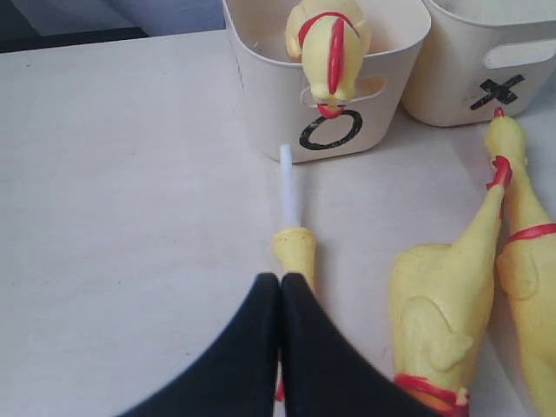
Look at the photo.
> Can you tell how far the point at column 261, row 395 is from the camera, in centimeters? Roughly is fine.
6 cm
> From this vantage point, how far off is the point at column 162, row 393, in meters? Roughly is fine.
0.06 m
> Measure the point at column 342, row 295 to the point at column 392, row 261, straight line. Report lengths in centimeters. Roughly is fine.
6 cm
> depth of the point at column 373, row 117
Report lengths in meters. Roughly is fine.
0.43 m
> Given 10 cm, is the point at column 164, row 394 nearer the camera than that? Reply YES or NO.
YES
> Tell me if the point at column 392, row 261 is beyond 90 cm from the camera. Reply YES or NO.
NO
